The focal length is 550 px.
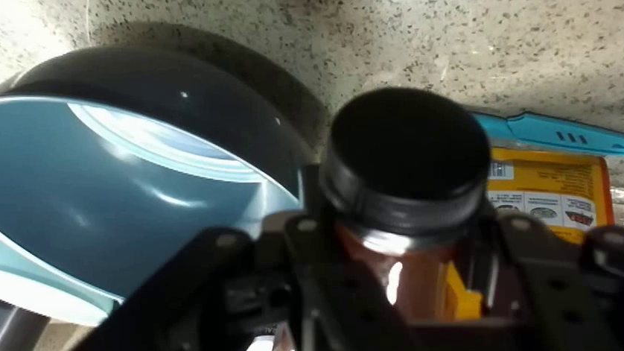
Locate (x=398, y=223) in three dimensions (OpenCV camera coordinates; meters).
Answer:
(0.020, 0.011, 0.128)

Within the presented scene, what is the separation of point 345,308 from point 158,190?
404 millimetres

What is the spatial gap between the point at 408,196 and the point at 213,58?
1.046 feet

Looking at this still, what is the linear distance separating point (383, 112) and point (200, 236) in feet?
0.19

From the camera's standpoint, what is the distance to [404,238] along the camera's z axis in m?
0.13

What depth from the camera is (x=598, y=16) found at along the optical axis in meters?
0.33

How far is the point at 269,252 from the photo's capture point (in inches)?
4.96

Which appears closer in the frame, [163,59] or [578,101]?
[163,59]

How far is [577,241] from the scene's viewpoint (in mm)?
376

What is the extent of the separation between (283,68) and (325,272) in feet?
1.05

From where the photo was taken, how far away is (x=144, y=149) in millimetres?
470

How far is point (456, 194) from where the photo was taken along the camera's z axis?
4.98 inches

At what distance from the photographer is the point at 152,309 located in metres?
0.10

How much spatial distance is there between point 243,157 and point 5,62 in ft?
0.96

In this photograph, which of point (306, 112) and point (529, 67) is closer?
point (529, 67)

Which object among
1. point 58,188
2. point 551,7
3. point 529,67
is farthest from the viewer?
point 58,188

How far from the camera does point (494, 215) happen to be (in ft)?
0.46

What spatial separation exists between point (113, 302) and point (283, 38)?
0.38 metres

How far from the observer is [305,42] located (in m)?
0.38

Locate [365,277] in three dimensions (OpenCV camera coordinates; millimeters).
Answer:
(10, 19, 102)

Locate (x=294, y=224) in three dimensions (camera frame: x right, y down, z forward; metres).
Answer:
(-0.004, 0.012, 0.129)

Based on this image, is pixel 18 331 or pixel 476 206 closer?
pixel 476 206

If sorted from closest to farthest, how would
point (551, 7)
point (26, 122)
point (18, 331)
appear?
point (551, 7)
point (26, 122)
point (18, 331)
